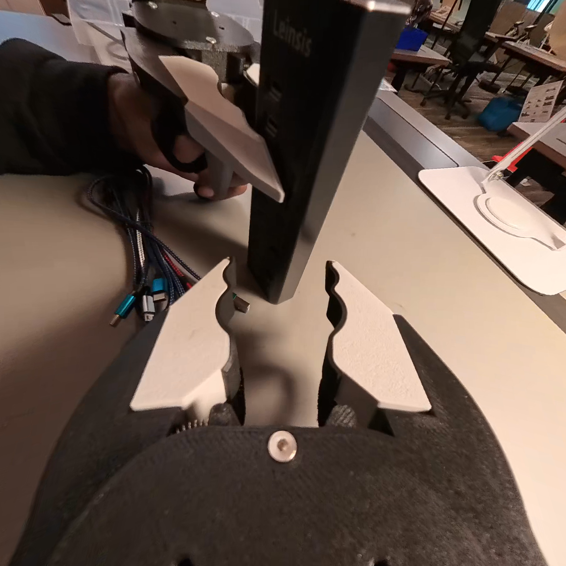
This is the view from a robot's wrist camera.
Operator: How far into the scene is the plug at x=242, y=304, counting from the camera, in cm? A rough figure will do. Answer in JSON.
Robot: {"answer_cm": 18}
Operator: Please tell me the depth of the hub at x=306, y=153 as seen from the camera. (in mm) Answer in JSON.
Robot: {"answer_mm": 97}
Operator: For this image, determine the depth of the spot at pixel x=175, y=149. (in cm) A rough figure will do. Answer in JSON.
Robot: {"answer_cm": 15}
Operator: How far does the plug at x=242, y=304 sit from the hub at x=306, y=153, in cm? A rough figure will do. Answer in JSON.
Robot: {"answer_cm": 12}
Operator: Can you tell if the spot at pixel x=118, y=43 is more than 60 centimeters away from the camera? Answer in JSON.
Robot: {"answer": false}
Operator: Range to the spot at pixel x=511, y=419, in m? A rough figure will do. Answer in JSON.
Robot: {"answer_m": 0.18}
